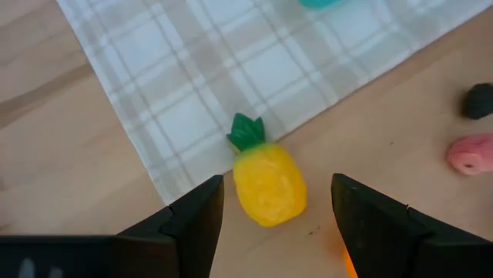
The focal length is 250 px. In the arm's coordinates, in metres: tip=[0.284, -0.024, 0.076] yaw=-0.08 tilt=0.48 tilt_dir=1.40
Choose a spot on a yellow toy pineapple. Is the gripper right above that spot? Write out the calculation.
Yellow toy pineapple: at (271, 188)
Going straight down, the gripper lands at: (261, 181)
Error right in the picture ~ 0.006 m
Error up in the picture ~ -0.005 m
Picture right, in the arm's axes = (cos(yaw), sin(yaw)) = (cos(-0.08), sin(-0.08)) = (0.997, -0.080)
Picture up, in the arm's axes = (-sin(yaw), cos(yaw)) = (0.080, 0.997)
Move = error right * picture right + error up * picture up = 0.006 * (0.997, -0.080) + (-0.005) * (0.080, 0.997) = (0.006, -0.005) m
Target = tip + move = (0.284, -0.024) + (0.006, -0.005) = (0.290, -0.029) m
Distance to move = sqrt(0.006**2 + (-0.005)**2) = 0.008 m
Lined up (within 0.02 m)? 0.008 < 0.02, so yes
